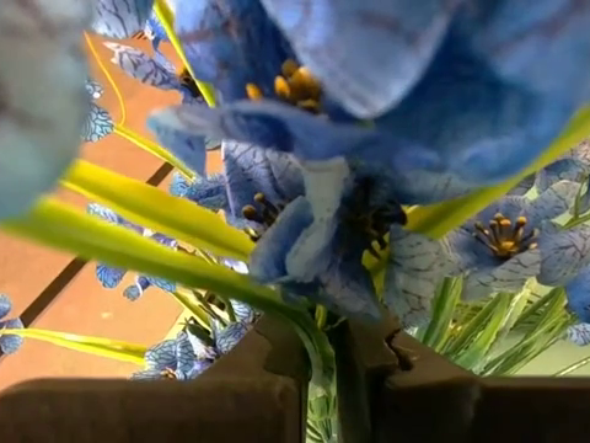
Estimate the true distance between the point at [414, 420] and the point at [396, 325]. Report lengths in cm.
3.2cm
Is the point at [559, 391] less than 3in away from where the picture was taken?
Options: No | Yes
Yes
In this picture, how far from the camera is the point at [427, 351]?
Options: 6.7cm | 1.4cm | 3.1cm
6.7cm
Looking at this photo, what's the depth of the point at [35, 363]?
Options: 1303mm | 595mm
1303mm
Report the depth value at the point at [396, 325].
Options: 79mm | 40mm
79mm
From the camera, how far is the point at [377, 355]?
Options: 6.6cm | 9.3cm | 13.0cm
6.6cm
